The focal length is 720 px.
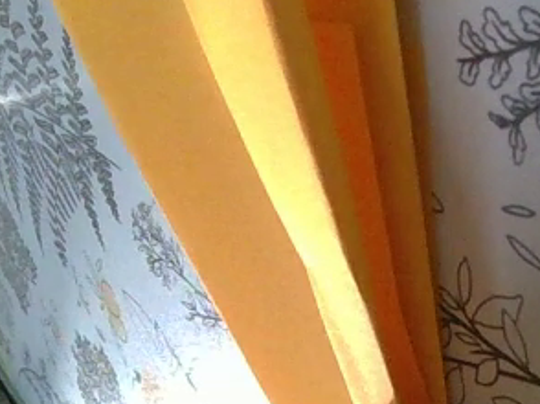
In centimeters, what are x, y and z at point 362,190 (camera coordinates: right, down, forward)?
(1.0, -0.1, 7.8)

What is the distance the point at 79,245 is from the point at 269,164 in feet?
0.399

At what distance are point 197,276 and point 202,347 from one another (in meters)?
0.018

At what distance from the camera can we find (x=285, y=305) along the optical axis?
11.2 cm

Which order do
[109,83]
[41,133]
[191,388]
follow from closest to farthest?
[109,83], [191,388], [41,133]

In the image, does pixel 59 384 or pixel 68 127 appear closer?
pixel 68 127

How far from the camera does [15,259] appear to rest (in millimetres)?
289

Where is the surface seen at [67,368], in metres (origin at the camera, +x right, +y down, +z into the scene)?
(-0.071, 0.059, 0.271)

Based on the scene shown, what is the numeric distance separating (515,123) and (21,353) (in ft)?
1.068

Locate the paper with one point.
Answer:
(285, 201)

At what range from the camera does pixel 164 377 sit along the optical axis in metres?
0.177

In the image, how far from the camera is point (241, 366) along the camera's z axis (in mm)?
136

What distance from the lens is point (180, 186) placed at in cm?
12.8

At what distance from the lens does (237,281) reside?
0.122 metres

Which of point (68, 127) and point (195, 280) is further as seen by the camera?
point (68, 127)

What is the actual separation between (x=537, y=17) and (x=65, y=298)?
20.5 centimetres

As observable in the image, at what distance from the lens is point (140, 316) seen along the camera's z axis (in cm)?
17.8

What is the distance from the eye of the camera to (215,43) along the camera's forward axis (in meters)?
0.094
